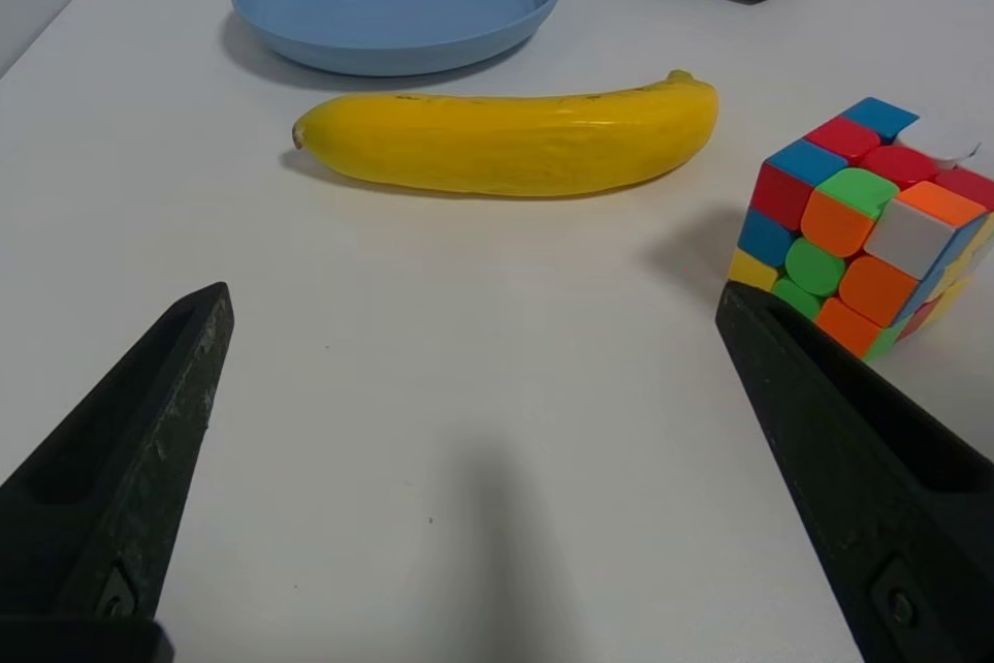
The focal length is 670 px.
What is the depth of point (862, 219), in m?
0.188
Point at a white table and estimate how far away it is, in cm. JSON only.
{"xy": [403, 458], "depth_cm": 20.1}
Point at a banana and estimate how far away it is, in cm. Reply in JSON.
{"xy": [511, 143], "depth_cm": 26.7}
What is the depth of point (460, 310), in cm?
24.3
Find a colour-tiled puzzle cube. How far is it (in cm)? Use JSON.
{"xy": [882, 219], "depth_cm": 18.6}
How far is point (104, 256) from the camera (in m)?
0.274
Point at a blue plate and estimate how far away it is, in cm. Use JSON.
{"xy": [398, 3], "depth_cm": 43.6}
